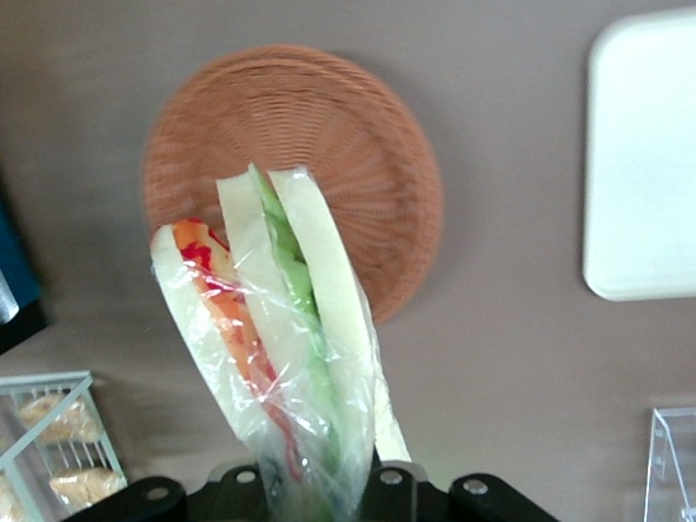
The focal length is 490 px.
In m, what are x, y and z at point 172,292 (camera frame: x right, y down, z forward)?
(-0.051, 0.009, 0.143)

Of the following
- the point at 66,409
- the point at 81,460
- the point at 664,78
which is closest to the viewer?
the point at 664,78

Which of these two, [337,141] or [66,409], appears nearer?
[337,141]

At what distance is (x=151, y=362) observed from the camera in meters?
0.636

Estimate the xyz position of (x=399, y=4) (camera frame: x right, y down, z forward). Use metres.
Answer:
(0.047, -0.234, 0.454)

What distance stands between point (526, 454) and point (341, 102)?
48.0cm

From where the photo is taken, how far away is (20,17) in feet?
1.658

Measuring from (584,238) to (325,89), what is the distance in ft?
0.987

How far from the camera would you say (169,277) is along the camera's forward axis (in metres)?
0.144

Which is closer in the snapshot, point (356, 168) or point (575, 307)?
point (356, 168)

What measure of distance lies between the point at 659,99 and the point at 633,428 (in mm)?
378

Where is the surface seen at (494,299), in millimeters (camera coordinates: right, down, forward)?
(163, 42, 542)

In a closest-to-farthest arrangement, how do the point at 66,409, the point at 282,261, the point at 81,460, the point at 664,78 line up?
1. the point at 282,261
2. the point at 664,78
3. the point at 66,409
4. the point at 81,460

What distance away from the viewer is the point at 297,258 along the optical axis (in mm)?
152

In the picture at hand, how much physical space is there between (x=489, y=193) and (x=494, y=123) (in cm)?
6.9

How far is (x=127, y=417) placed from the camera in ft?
2.212

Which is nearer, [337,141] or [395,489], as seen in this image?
[395,489]

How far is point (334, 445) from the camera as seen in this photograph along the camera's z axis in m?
0.128

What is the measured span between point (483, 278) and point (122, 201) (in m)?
0.411

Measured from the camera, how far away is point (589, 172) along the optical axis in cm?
47.7

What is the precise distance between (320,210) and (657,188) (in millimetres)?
450

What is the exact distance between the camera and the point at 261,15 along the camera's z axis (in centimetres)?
47.4

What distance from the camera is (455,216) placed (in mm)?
515
